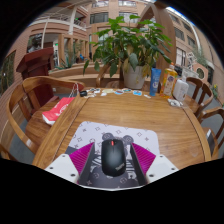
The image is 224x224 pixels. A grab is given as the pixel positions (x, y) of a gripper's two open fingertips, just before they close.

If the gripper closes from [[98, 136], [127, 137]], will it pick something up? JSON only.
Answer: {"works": false, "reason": "misses"}

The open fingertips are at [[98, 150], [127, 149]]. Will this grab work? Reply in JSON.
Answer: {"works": true}

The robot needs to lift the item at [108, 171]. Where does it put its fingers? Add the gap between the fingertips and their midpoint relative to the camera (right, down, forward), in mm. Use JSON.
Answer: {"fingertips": [[96, 158], [129, 156]], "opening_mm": 78, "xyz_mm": [2, 110, 188]}

